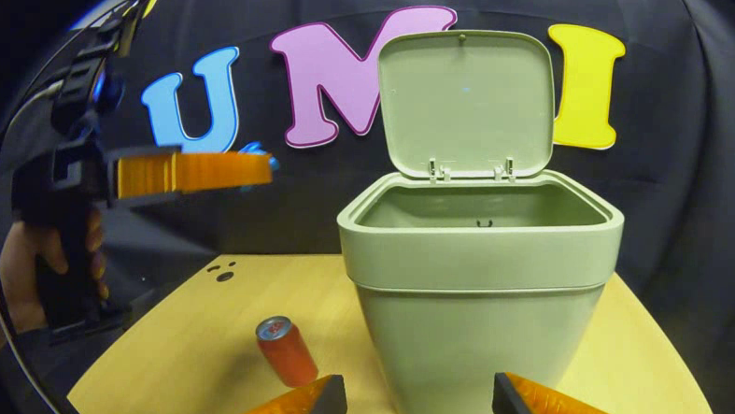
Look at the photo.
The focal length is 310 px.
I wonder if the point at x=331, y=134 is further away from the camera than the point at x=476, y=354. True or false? true
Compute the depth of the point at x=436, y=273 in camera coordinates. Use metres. approx. 0.160 m
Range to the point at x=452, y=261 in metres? approx. 0.154 m
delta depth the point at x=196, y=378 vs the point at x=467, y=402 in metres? approx. 0.173 m
